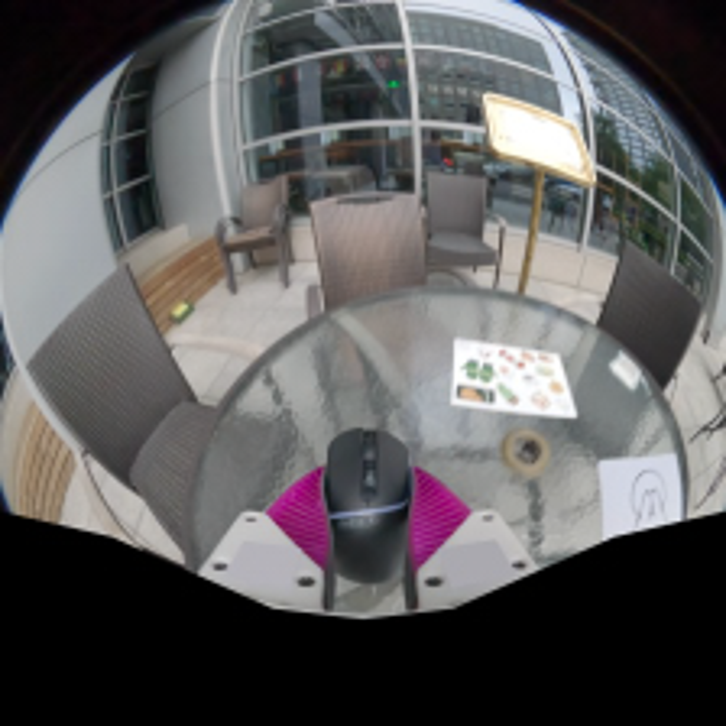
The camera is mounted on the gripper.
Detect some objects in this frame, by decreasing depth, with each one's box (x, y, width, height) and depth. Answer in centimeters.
- wooden bench: [139, 237, 85, 97]; 237.1 cm
- brown wicker chair: [214, 175, 78, 120]; 234.7 cm
- green yellow object: [172, 301, 22, 23]; 217.8 cm
- brown wicker chair: [428, 172, 78, 113]; 202.2 cm
- brown wicker chair: [308, 191, 120, 123]; 115.9 cm
- white paper with drawing: [451, 337, 126, 81]; 43.3 cm
- tape roll: [502, 428, 49, 52]; 31.9 cm

